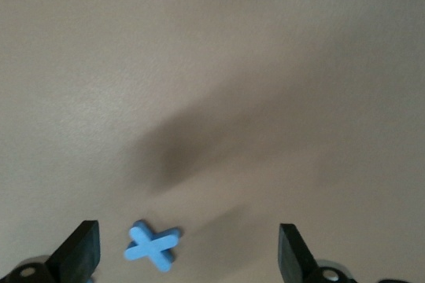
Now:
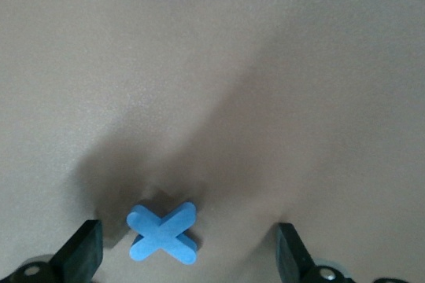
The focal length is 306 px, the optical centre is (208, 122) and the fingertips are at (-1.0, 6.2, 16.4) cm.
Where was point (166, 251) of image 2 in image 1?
[151, 259]
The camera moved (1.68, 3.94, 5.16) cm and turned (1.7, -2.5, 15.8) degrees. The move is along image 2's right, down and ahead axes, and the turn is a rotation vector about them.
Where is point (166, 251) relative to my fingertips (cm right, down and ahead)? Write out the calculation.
In image 1: (151, 259)
Lens distortion: small
Corrected for the turn = (151, 259) rotated by (-1.7, 2.5, -15.8) degrees = (205, 278)
Shift in x = 205 - 166 = 39 px
Pixels from centre = 205 - 208 = -3 px
Depth = (focal length * move right - pixels from centre * move ahead) / shift = (306 * 1.68 - (-3) * 5.16) / 39 = (514.08 - (-15.48)) / 39 = 529.56 / 39 = 13.6 cm
Right of the camera = (x - centre x) * depth / focal length = (166 - 208) * 13.6 / 306 = -1.9 cm
Down from the camera = (y - centre y) * depth / focal length = (251 - 122) * 13.6 / 306 = 5.7 cm
From the fingertips = (right, down, depth) - fingertips = (-1.9, 5.7, 13.6) - (-1.0, 6.2, 16.4) = (-0.9, -0.5, -2.8) cm
Between the fingers? maybe
